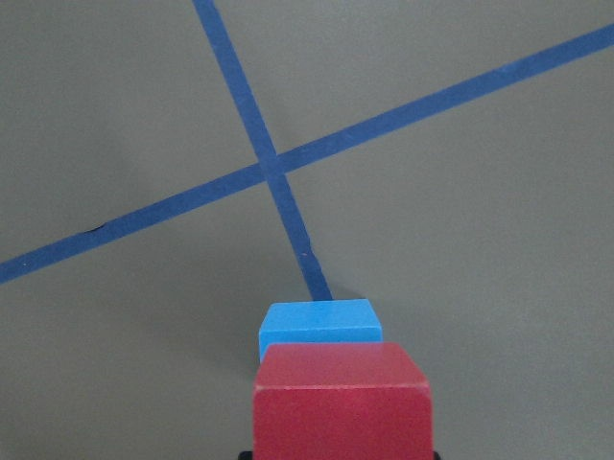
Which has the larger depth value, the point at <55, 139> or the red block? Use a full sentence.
Seen from the camera, of the point at <55, 139> and the red block the further one is the point at <55, 139>.
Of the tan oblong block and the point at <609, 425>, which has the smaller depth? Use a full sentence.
I don't see any tan oblong block in this image.
